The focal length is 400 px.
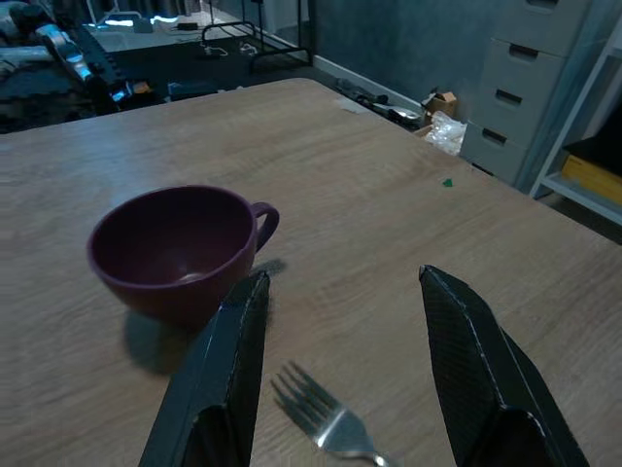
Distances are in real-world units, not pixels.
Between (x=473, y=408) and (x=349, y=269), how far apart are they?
0.233 m

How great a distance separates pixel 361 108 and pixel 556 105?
111.9 centimetres

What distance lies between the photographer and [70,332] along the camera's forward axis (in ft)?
0.862

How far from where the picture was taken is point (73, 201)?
0.378 meters

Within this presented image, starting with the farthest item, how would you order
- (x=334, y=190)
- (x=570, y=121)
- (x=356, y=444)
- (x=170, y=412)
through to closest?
(x=570, y=121) → (x=334, y=190) → (x=356, y=444) → (x=170, y=412)

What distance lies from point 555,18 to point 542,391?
150.7 centimetres

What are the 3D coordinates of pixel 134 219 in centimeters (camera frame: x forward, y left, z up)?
(26.6, 12.1, 0.9)

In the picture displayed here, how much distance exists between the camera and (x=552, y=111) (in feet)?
4.423

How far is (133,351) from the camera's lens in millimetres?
251

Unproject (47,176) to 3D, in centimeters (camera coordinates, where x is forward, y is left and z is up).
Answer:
(41.2, 28.0, 5.8)

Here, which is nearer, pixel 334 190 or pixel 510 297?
pixel 510 297

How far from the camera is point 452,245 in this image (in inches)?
13.02

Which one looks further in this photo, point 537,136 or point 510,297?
point 537,136

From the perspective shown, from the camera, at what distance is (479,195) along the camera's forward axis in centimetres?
38.8

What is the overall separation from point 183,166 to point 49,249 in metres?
0.153

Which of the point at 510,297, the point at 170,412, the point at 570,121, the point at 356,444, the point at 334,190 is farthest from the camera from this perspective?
the point at 570,121

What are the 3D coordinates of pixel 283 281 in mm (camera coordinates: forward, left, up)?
(297, 24, -37)

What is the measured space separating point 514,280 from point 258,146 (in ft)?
0.996

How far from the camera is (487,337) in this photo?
0.249 feet

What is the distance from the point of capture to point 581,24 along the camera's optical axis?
3.840 feet

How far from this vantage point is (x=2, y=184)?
400 mm

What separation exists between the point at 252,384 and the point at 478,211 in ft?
1.098

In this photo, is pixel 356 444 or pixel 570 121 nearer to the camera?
pixel 356 444
